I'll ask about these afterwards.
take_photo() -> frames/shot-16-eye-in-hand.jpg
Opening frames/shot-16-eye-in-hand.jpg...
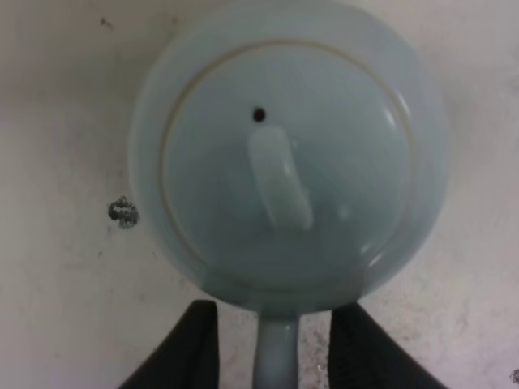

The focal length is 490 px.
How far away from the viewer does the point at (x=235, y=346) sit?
18.4 centimetres
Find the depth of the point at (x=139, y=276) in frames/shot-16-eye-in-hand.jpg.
18.2 centimetres
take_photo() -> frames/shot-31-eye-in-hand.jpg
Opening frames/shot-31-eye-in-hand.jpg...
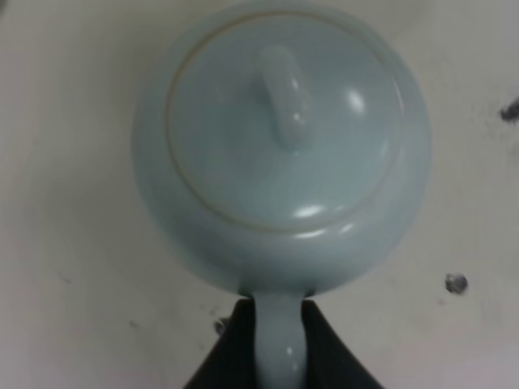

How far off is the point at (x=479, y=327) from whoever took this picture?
22.4 centimetres
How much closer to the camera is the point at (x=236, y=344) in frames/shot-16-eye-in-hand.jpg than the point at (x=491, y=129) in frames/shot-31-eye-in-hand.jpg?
4.3 centimetres
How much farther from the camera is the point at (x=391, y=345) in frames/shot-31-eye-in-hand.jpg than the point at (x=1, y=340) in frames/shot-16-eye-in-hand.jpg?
3.9 centimetres
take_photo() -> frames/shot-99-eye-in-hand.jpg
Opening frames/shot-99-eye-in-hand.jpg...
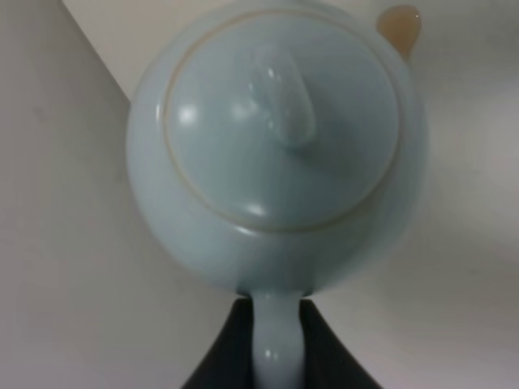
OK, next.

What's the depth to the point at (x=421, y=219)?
20.6 centimetres
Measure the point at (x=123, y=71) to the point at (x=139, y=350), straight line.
16.9 centimetres
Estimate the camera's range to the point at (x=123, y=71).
30.0 centimetres
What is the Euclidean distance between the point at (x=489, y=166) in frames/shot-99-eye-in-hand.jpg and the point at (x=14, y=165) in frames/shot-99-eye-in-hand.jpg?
25.2 centimetres
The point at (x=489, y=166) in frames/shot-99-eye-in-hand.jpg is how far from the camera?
17.7 centimetres
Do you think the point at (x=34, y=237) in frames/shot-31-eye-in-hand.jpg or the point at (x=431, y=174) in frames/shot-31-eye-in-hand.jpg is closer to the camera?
the point at (x=431, y=174) in frames/shot-31-eye-in-hand.jpg
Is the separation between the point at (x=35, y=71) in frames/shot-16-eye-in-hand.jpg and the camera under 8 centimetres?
no
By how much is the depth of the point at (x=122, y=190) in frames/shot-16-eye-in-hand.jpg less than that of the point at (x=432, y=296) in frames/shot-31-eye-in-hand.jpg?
5.2 centimetres
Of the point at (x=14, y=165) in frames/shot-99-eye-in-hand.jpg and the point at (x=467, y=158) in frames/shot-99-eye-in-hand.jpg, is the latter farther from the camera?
no
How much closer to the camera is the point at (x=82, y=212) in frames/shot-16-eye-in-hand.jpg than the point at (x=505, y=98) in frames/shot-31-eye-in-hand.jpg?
4.7 centimetres
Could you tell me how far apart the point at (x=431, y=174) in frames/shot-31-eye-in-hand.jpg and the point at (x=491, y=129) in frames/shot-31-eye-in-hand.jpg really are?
3.3 centimetres
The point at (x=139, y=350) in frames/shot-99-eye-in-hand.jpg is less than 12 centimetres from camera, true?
no
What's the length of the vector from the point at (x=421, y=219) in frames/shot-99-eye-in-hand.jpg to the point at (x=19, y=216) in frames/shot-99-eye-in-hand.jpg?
22.0 centimetres
